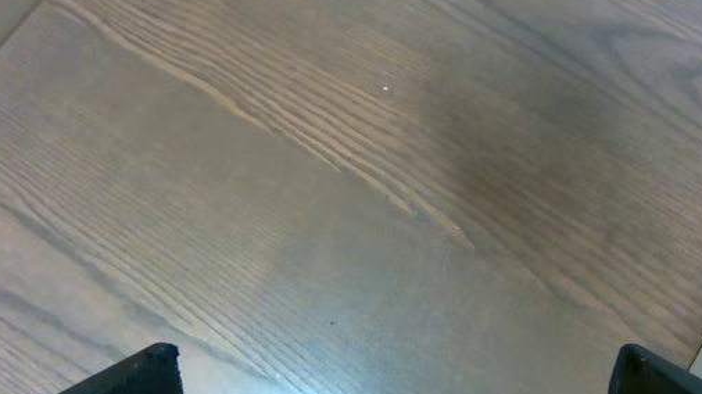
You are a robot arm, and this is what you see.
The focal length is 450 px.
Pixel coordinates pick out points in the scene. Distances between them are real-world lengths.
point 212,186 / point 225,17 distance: 7.1 inches
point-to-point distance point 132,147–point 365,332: 11.1 inches
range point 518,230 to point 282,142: 9.1 inches
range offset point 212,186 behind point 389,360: 2.3 inches
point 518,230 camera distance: 15.1 inches
